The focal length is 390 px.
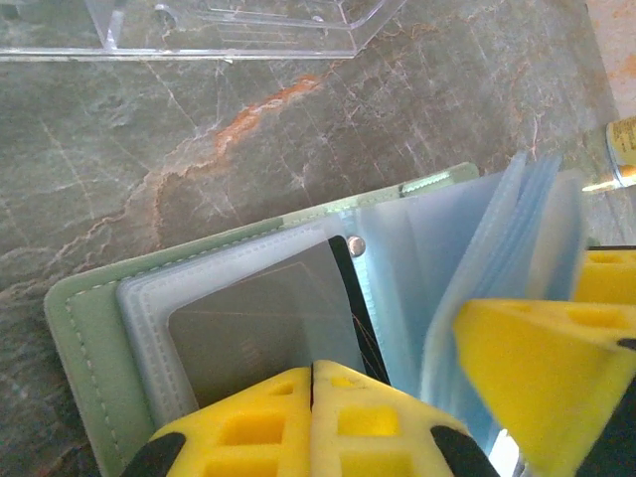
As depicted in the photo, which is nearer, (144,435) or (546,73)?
(144,435)

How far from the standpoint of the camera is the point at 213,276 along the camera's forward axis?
0.09m

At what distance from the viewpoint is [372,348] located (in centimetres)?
11.0

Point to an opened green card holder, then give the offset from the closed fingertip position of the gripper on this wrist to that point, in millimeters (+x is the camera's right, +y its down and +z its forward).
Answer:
(85, 328), offset (-45, -18, -19)

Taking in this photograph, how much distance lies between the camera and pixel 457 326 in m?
0.10

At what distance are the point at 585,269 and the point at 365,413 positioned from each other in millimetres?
87

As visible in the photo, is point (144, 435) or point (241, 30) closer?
point (144, 435)

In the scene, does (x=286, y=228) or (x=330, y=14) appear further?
(x=330, y=14)

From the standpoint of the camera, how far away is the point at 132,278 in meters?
0.08

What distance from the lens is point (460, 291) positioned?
0.360ft

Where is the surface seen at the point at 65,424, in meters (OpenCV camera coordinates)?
(-0.049, 0.037, 0.077)

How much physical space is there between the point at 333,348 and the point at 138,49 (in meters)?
0.09

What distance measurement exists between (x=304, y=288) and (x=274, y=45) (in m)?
0.09

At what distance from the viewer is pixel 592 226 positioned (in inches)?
12.98

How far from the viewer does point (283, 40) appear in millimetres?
135

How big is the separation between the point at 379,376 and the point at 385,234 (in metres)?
0.04

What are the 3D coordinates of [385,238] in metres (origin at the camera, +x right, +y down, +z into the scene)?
(0.022, 0.000, 0.121)

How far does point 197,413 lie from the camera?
0.228ft
